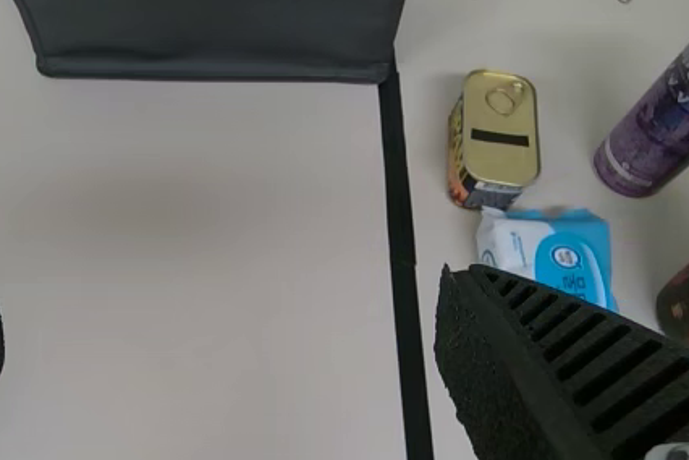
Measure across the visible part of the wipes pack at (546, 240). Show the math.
True span ≈ 9.0 cm
Edge pixels: (482, 217), (611, 264)
Span in the image = √((611 - 482)² + (264 - 217)²) = 137 px
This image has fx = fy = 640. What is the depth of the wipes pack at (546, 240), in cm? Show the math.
Depth = focal length × true span / span in the image = 640 × 9.0 / 137 = 42.0 cm
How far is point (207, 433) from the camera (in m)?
0.42
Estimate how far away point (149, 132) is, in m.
0.52
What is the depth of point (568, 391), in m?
0.08
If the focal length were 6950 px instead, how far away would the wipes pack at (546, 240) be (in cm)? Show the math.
Depth = focal length × true span / span in the image = 6950 × 9.0 / 137 = 456.6 cm
